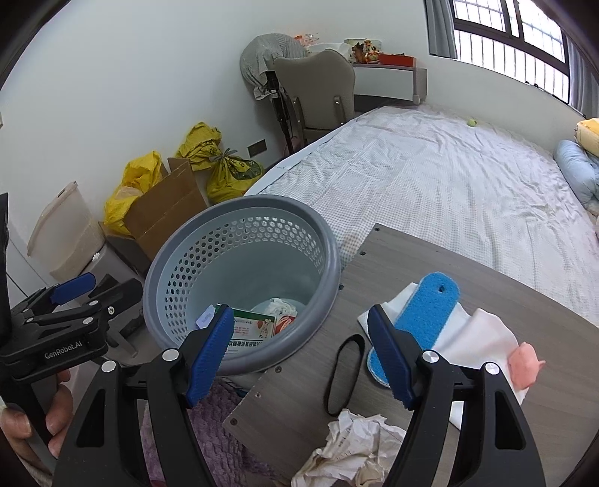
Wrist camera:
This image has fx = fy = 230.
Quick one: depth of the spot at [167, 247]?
314 mm

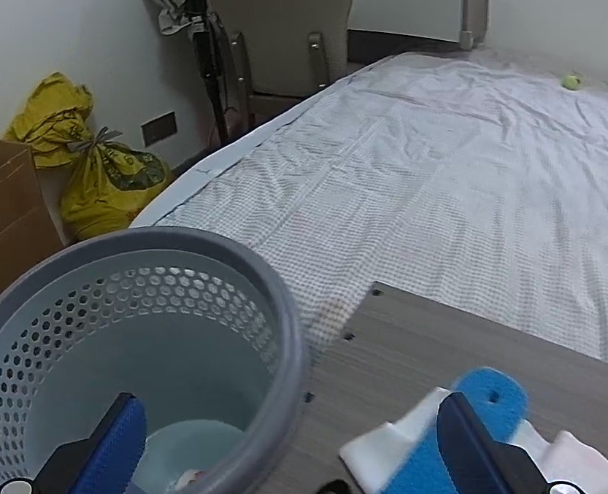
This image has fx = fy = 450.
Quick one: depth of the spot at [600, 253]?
513 mm

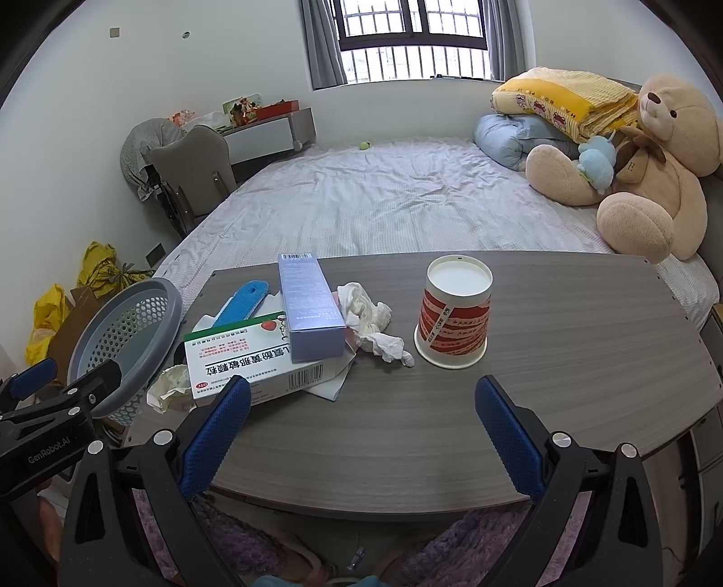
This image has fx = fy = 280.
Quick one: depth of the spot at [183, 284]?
579 mm

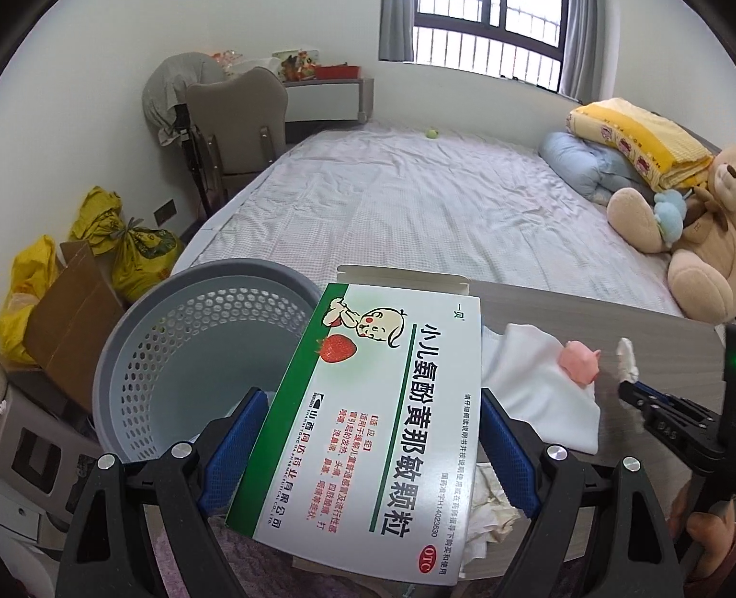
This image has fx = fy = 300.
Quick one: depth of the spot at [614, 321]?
299 mm

